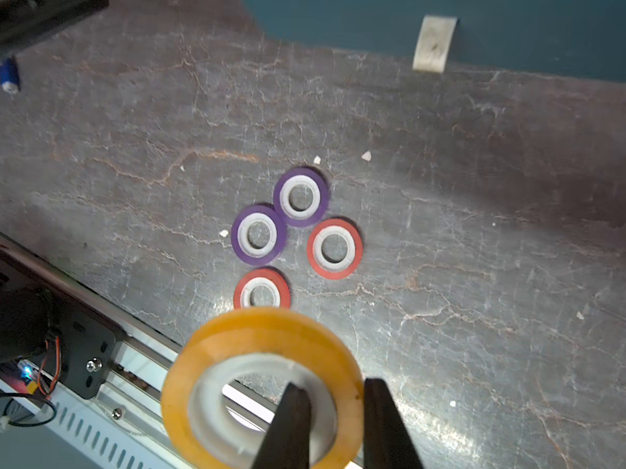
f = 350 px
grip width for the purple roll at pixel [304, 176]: 54 mm
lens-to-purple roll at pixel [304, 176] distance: 333 mm
